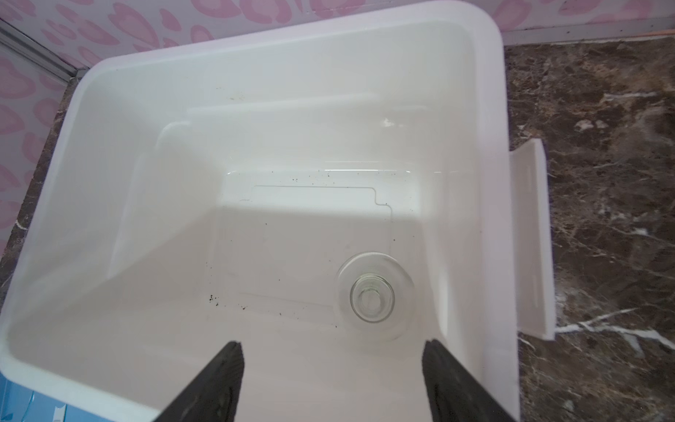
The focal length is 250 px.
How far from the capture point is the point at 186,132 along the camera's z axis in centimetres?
28.3

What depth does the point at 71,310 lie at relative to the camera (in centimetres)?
20.2

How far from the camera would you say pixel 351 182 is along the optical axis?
0.31 metres

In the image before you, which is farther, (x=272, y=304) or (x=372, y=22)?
(x=272, y=304)

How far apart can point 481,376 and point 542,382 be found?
198mm

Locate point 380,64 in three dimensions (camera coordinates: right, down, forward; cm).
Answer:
(2.9, -9.4, 17.1)

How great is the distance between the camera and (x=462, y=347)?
127 millimetres

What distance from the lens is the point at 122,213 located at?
241mm

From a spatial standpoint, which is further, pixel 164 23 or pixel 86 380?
pixel 164 23

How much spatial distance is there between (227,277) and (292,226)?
107 mm

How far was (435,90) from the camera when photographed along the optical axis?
0.18 metres

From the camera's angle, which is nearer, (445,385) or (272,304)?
(445,385)

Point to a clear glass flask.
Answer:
(374, 296)

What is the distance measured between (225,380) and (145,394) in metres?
0.12

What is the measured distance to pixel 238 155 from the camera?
1.063ft

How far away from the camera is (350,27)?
0.506ft

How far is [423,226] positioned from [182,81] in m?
0.27

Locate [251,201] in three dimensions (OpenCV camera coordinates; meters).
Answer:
(-0.119, -0.011, 0.337)
